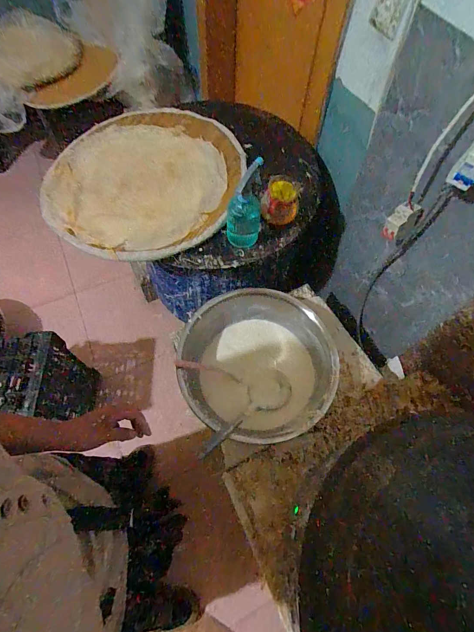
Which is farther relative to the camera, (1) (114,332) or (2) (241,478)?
(1) (114,332)

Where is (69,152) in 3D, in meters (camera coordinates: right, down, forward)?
(-0.463, -0.450, 0.908)

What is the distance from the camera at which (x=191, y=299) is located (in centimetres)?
111.9

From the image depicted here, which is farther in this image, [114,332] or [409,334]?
[114,332]

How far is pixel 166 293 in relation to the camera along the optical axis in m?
1.17

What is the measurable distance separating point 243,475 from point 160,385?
2.524 ft

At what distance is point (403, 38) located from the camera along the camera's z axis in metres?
0.70

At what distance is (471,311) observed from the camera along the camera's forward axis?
748 millimetres

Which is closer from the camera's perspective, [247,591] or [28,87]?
[247,591]

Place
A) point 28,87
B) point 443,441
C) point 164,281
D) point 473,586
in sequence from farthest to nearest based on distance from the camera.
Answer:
point 28,87
point 164,281
point 443,441
point 473,586

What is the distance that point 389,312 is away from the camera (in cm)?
102.1

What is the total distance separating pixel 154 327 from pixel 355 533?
114.9 cm

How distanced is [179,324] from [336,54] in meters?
1.14

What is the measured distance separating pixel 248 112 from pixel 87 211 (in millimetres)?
613

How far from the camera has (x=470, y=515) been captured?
66.8 centimetres

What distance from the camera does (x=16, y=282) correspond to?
1537mm

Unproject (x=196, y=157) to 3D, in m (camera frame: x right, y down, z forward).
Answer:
(-0.117, -0.456, 0.945)

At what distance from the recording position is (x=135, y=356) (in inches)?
59.80

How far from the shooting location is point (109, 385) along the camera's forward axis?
1.45m

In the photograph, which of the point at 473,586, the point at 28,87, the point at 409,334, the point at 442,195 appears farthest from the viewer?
the point at 28,87

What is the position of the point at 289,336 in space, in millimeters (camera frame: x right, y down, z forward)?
(149, 58, 931)

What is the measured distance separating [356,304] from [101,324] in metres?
1.15

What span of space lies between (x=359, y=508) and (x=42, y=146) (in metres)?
2.08
